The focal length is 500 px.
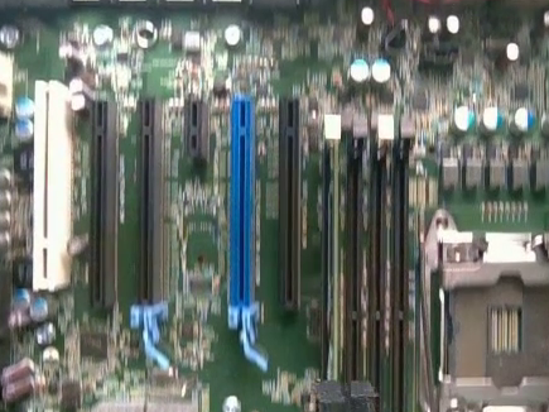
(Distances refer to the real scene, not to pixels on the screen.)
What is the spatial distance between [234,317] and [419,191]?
0.098 meters

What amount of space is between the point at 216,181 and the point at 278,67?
58 millimetres

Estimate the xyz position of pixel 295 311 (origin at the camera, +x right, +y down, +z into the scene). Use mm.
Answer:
(10, 47, 221)

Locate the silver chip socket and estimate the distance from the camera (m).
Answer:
(506, 320), 0.211 m

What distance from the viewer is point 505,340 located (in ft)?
0.691

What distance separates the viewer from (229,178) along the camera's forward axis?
0.224m

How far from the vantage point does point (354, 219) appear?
218 mm

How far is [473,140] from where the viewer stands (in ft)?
0.706

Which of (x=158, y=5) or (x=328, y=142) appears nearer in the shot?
(x=328, y=142)

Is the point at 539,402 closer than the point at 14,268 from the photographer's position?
Yes

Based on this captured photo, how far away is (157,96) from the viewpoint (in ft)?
0.746

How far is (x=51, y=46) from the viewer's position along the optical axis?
0.231 m

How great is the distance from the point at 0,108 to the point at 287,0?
133mm

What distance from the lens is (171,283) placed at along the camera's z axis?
0.226 metres

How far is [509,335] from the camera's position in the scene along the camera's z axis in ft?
0.691

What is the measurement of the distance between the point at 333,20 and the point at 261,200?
0.285 ft

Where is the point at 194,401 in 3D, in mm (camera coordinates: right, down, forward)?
(-35, 86, 223)
